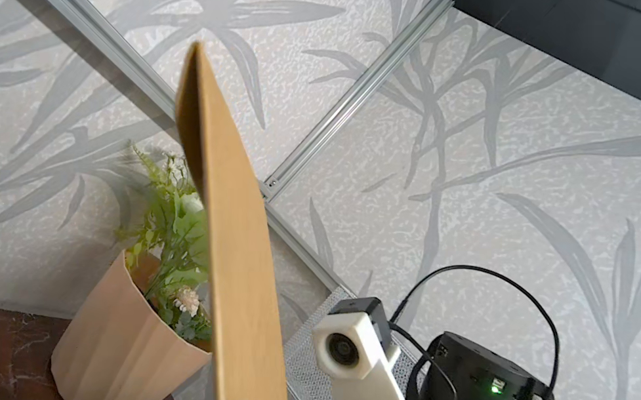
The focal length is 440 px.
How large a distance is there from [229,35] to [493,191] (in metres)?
0.550

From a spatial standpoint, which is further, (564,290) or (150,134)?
(564,290)

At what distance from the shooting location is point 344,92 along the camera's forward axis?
98.7 cm

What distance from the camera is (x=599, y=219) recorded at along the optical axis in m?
0.844

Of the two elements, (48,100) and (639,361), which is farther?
(639,361)

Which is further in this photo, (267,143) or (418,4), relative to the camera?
(418,4)

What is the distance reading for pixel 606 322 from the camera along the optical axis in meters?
0.798

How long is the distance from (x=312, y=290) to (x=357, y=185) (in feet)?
0.738

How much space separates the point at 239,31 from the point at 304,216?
1.366ft

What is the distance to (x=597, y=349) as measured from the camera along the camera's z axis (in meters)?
0.790

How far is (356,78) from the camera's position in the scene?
0.987 m

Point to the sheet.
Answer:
[239, 265]

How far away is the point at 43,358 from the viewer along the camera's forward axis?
1.900 feet

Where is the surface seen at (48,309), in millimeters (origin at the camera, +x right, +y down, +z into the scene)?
(-466, 177, 683)

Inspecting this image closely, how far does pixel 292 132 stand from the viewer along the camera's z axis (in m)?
0.939

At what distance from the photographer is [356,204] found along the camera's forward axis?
0.944 meters

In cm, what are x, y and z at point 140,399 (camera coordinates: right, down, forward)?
(-24.8, 25.6, 57.6)

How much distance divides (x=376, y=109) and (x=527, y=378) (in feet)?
2.392
